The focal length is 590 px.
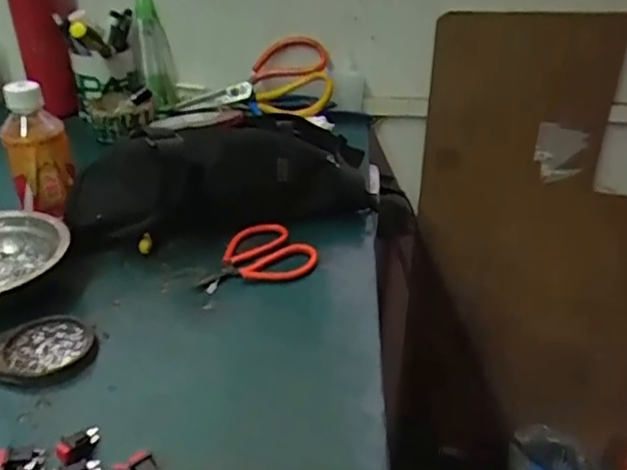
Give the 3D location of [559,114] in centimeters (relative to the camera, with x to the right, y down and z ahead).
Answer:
(29.4, -14.4, 70.8)

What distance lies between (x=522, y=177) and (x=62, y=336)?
0.659 metres

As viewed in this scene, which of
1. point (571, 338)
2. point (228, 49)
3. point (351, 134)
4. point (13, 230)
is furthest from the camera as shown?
point (571, 338)

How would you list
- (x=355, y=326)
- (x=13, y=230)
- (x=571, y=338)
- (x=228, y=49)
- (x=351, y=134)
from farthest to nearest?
(x=571, y=338), (x=228, y=49), (x=351, y=134), (x=13, y=230), (x=355, y=326)

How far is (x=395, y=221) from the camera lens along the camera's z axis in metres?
0.804

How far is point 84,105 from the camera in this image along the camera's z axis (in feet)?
2.523

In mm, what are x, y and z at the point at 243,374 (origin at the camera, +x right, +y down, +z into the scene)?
(-53, 106, 450)

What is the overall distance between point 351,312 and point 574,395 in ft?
2.359

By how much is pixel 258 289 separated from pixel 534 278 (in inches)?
21.07

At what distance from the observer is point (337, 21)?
690mm

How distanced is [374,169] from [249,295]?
31.0 cm

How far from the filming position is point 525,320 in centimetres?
94.4

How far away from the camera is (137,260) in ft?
1.762

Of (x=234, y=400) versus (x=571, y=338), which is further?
(x=571, y=338)

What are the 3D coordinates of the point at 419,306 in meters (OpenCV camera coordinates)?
(0.166, 0.112, 0.924)

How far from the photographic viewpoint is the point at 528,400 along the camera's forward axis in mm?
1056

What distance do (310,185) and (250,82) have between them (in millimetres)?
263

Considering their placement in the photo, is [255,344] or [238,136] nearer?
[255,344]

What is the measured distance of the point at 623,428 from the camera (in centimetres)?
104.8

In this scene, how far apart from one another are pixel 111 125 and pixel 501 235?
0.653 metres

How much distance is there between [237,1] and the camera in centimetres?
73.0

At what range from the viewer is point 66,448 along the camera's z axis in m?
0.357
